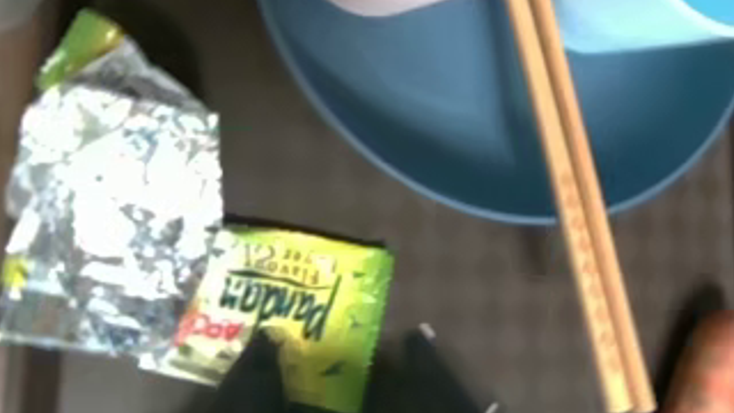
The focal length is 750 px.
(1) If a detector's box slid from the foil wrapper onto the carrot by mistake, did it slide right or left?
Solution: right
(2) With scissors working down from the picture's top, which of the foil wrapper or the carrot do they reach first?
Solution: the foil wrapper
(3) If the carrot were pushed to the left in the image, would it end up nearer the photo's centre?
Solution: yes
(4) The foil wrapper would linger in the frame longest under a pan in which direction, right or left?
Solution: left
